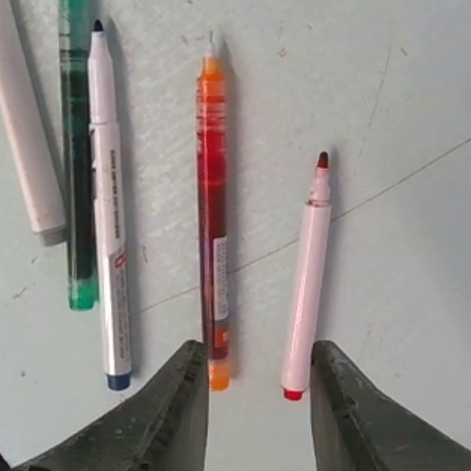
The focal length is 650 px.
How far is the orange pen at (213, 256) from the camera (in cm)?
22.4
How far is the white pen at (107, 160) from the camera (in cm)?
23.3
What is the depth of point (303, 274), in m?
0.219
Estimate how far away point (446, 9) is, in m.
0.188
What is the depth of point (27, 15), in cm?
22.0
